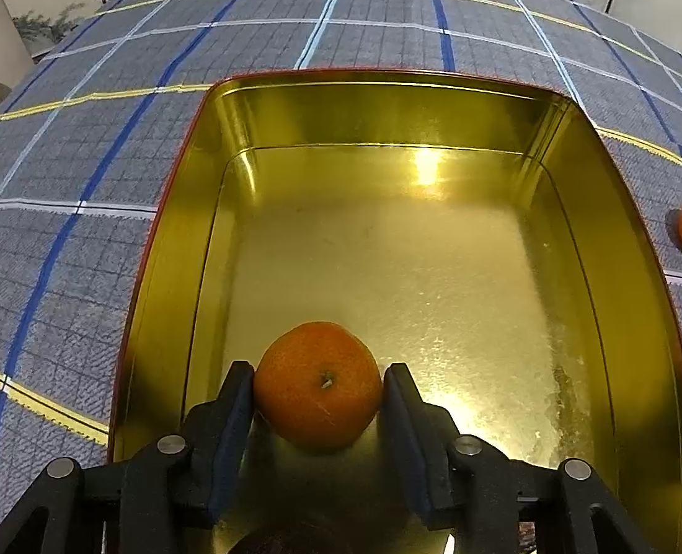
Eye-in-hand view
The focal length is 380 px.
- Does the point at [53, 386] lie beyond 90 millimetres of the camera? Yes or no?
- yes
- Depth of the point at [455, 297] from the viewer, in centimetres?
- about 15.3 centimetres
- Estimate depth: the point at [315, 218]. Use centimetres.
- about 17.0 centimetres
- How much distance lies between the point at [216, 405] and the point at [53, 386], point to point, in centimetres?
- about 11.0 centimetres
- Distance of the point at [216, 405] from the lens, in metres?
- about 0.089 metres
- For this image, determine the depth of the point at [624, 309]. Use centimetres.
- about 12.5 centimetres
